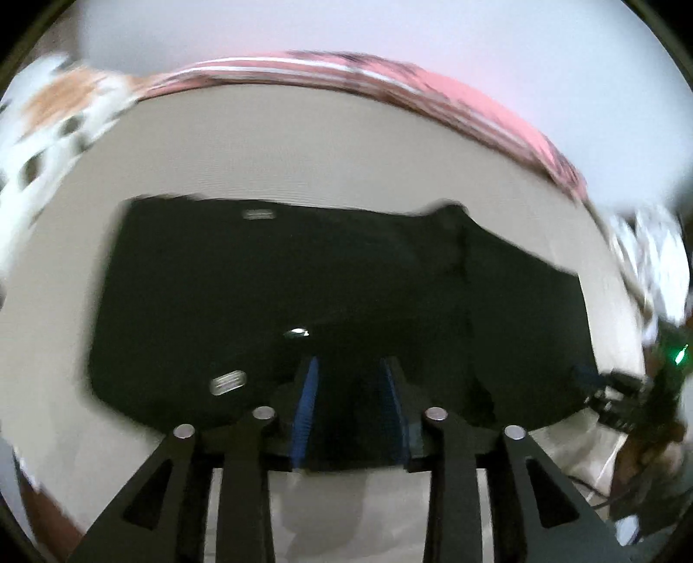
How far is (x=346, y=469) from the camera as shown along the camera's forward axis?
0.450 feet

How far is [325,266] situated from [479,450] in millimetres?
143

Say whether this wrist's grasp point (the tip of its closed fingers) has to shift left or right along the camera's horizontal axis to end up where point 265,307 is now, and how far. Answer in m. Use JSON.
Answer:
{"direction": "left", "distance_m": 0.050}

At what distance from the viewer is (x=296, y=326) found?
16.1cm

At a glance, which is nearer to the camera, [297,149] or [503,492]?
[503,492]

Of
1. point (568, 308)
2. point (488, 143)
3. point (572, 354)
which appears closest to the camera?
point (572, 354)

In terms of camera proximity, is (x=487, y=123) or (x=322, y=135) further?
(x=487, y=123)

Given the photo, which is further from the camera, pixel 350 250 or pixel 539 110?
pixel 539 110

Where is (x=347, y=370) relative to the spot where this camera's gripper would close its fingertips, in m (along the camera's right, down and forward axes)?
(0.000, 0.014, 0.029)

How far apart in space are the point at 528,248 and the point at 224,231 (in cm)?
36.1

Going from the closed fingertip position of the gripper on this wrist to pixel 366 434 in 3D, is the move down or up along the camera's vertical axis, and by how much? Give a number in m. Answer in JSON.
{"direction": "down", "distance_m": 0.050}

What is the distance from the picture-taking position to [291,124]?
290 mm

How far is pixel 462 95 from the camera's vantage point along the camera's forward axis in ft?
1.145

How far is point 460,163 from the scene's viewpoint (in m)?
0.353

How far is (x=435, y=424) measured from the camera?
7.2 cm

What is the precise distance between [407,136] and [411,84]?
0.113 m

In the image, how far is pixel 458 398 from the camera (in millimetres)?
174

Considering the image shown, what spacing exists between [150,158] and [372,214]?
0.263 metres

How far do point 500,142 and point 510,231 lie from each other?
0.255 metres

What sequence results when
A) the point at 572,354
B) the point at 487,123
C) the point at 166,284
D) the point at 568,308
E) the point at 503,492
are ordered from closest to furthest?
the point at 503,492 < the point at 166,284 < the point at 572,354 < the point at 568,308 < the point at 487,123

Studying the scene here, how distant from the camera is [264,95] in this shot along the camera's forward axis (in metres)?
0.315

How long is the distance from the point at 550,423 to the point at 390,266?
23.4 cm

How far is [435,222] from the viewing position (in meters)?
0.236

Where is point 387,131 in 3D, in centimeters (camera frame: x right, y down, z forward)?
(5.8, -23.5, 33.5)

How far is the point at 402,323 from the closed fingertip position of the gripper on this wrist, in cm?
6.9

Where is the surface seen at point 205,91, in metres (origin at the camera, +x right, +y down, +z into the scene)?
(-0.237, -0.334, 0.301)

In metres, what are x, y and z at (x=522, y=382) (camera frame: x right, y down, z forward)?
(0.164, 0.085, 0.201)
